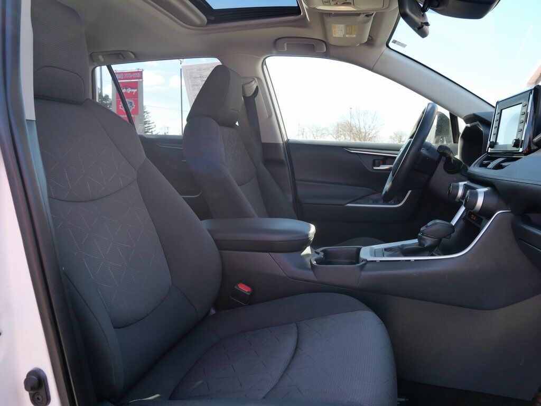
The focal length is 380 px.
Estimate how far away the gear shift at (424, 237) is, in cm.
96.1
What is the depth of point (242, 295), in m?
0.95
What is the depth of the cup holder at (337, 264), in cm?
102.7
